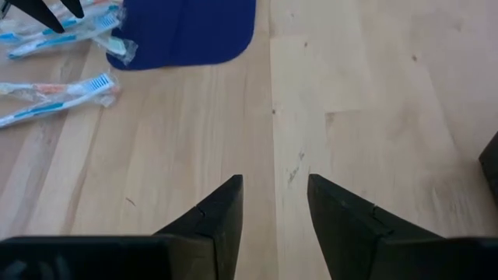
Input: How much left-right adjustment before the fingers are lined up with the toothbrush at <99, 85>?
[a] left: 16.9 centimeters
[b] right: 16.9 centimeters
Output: a
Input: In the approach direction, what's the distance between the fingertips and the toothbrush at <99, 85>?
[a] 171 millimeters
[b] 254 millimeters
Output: a
